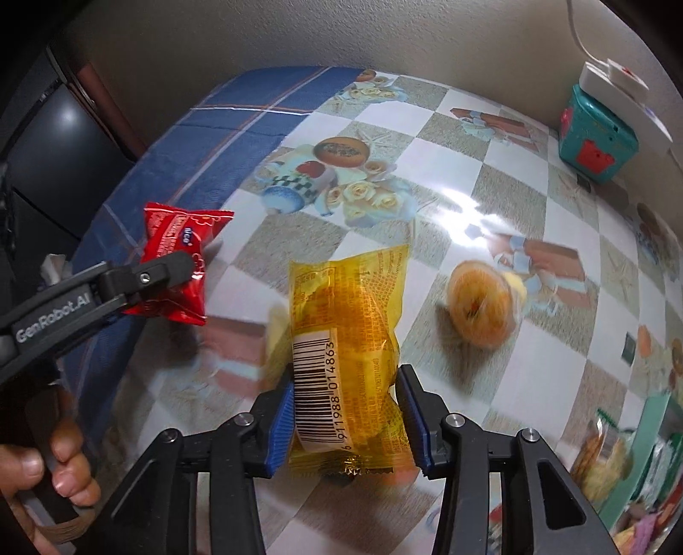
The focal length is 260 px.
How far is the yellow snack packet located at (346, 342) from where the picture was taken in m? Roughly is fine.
Roughly 0.10 m.
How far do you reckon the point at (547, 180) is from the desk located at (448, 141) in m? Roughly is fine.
Around 0.10 m.
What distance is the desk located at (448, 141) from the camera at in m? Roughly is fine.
Approximately 0.19 m.
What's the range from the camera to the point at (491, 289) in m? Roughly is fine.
Close to 0.11 m.
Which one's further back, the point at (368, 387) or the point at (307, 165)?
I'd go with the point at (307, 165).
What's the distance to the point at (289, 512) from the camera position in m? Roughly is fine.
I'd estimate 0.12 m.
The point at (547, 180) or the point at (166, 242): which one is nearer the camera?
The point at (166, 242) is closer.
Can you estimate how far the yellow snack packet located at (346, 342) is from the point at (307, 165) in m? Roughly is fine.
0.17 m
